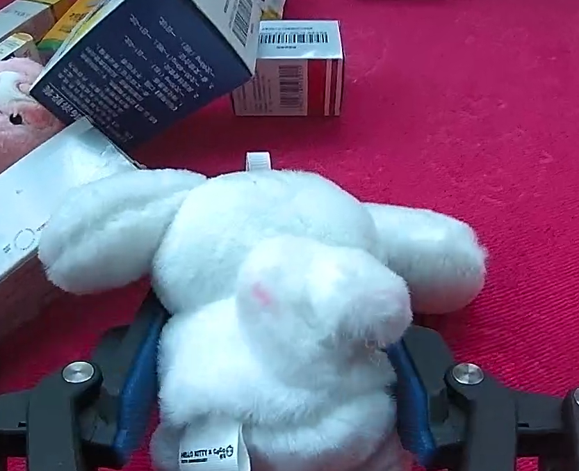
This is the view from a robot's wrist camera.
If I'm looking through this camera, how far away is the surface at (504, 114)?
approximately 18.7 centimetres
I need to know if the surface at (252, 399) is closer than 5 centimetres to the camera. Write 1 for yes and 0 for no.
0
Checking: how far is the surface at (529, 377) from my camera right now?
approximately 11.9 centimetres
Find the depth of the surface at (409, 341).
approximately 9.6 centimetres
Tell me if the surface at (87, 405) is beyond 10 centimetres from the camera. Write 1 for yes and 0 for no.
0
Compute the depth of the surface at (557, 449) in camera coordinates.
approximately 6.6 centimetres
